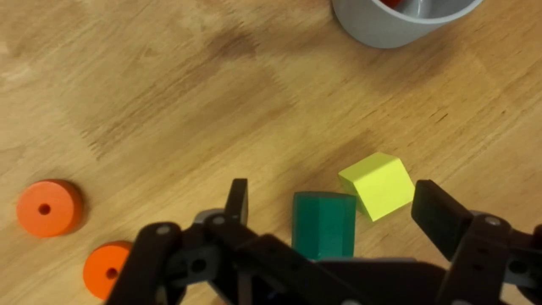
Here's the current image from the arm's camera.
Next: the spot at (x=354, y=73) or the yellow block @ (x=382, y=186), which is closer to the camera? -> yellow block @ (x=382, y=186)
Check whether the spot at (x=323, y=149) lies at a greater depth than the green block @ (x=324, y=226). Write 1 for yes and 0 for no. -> 1
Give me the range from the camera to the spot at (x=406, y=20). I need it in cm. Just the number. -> 16.6
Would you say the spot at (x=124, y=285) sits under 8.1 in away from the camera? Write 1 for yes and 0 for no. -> 1
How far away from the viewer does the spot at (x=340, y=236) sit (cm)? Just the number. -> 18.4
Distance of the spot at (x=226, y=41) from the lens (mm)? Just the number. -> 217
